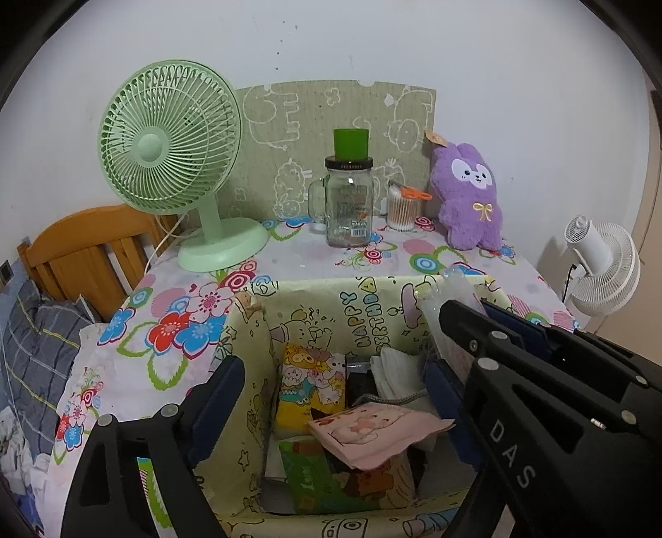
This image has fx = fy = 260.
Compare the depth of the purple plush rabbit at column 467, row 194 and the yellow cartoon-print box at column 331, row 301; which is closer to the camera?
The yellow cartoon-print box
How far into the scene is pixel column 327, row 108, counting from the camera?
0.385 m
The yellow packet at column 310, row 389 closer than the green cap at column 351, row 145? Return a boolean.
True
Camera-to-pixel column 208, row 419 range?
0.072 m
Pixel column 401, row 304 is how far from the camera?
0.182 m
pixel column 372, row 145 vs the green fan at column 173, row 165, which is further away
Pixel column 372, row 145
what is distance of pixel column 184, row 347 to the camera
0.247 m
